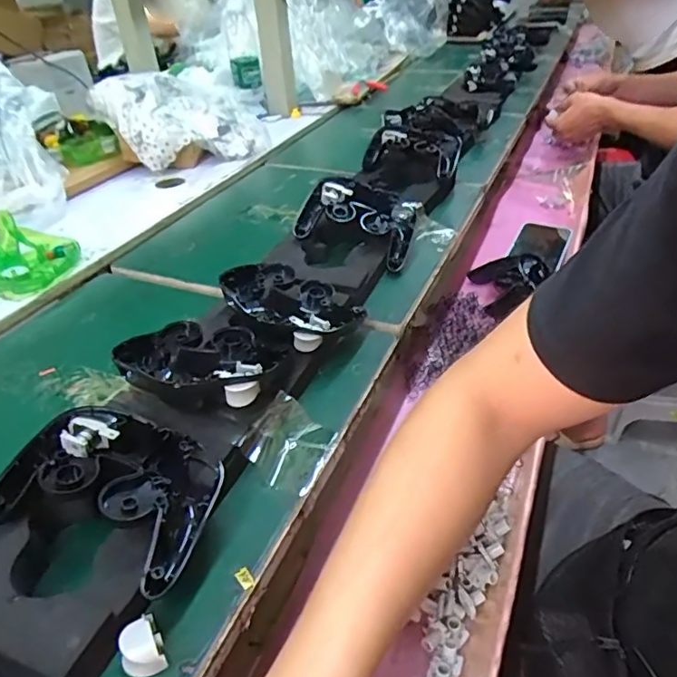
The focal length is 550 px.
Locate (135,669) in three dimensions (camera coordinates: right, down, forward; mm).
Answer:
(-113, 183, 299)

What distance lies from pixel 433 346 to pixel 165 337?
1.143 ft

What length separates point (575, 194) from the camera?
1046mm

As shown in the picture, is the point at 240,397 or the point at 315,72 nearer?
the point at 240,397

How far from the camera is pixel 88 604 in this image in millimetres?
309

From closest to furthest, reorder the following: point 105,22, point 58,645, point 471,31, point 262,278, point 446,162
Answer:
point 58,645 → point 262,278 → point 446,162 → point 471,31 → point 105,22

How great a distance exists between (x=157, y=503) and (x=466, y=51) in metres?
1.896

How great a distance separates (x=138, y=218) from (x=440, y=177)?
500 millimetres

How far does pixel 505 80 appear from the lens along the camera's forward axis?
1.317m

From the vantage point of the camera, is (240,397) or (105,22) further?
(105,22)

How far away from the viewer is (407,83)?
1.541 meters

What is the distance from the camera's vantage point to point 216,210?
858 mm

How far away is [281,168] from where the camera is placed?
102.1cm

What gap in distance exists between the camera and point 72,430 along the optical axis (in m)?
0.389

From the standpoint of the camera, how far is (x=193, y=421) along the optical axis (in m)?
0.426

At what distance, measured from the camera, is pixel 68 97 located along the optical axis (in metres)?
1.112

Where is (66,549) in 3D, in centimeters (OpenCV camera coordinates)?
(-19.2, 14.9, 38.1)

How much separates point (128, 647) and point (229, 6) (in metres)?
1.252

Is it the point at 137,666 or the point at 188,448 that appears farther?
the point at 188,448

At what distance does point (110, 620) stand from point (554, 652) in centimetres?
31.1

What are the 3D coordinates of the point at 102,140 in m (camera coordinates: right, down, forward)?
(-0.437, -0.366, 1.017)

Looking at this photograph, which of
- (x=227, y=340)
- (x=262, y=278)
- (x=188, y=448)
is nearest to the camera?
(x=188, y=448)

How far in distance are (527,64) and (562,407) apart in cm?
142.2
